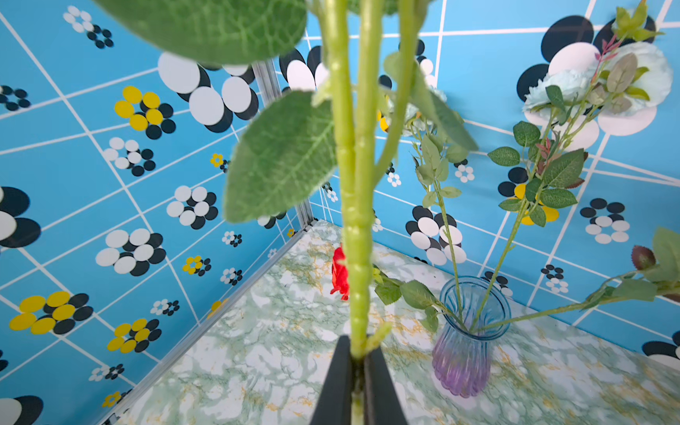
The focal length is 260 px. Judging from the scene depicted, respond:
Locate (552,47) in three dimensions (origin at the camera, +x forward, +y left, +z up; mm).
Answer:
(338, -290, 210)

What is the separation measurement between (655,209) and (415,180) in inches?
15.01

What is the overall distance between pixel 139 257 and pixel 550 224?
82.5 cm

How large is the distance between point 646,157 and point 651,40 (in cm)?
14.9

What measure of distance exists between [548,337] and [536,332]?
22mm

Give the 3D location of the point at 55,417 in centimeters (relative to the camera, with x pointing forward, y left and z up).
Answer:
(54.5, 54.7, -36.6)

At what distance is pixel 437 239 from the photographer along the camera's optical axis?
663 millimetres

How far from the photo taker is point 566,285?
0.529 m

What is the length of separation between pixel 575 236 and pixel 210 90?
781 mm

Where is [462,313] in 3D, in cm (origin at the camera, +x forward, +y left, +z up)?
(42.7, -19.9, -15.2)

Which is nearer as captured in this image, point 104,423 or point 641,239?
point 641,239

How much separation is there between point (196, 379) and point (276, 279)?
0.269 meters

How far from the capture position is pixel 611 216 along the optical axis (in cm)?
41.1

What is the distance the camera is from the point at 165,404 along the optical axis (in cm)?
57.3

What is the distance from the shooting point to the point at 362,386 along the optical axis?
83 millimetres

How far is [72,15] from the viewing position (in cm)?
39.0

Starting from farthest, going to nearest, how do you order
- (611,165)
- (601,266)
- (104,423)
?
(104,423), (601,266), (611,165)

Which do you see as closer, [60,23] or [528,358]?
[60,23]

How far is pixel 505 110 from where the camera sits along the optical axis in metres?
0.413

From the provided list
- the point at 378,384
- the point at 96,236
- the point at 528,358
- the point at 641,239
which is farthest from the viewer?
the point at 528,358

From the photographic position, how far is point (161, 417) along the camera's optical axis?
556mm

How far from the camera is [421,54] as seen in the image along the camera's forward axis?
44.0cm

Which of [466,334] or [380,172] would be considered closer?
[380,172]
